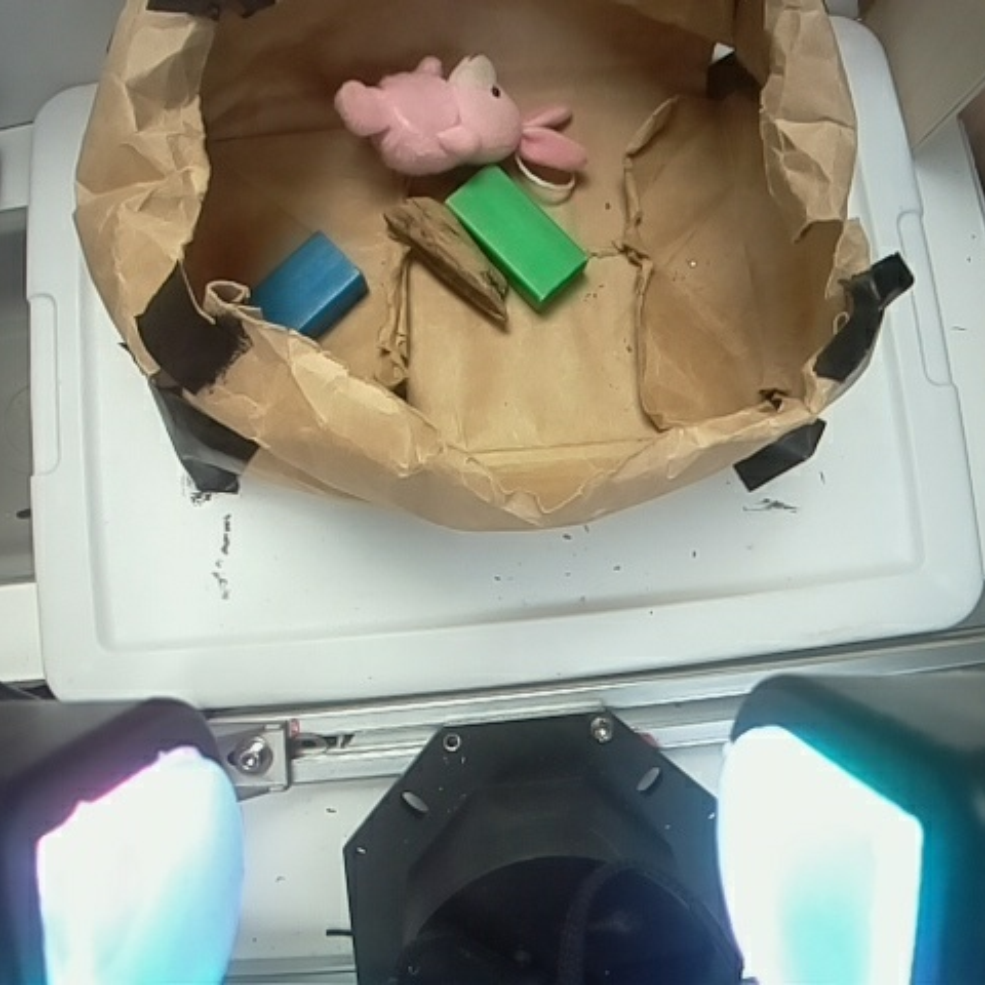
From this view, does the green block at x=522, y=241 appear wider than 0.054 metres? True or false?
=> False
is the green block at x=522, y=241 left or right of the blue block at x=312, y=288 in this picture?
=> Right
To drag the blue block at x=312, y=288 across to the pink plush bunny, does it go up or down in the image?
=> Up
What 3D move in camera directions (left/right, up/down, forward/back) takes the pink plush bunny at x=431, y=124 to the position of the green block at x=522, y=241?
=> Right 0.040 metres, then down 0.041 metres, then forward 0.023 metres
